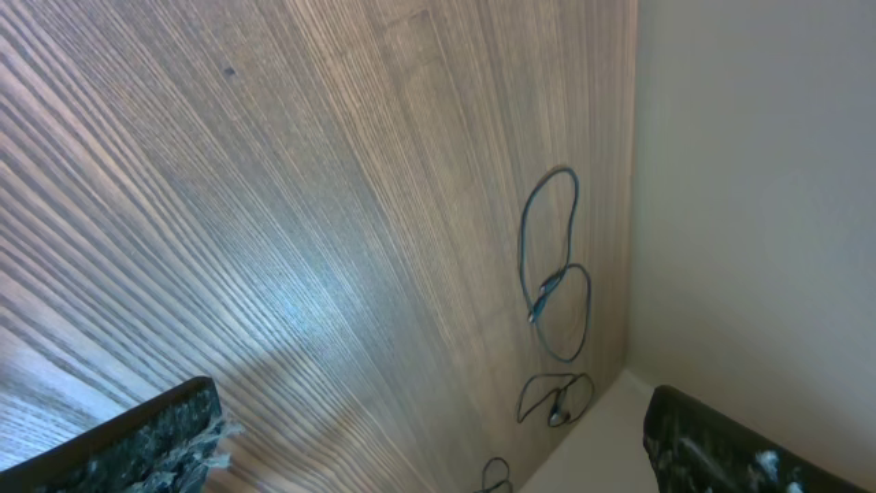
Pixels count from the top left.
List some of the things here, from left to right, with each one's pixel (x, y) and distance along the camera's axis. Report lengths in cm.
- black cable: [552, 282]; 64.3 cm
- black cable: [556, 418]; 88.9 cm

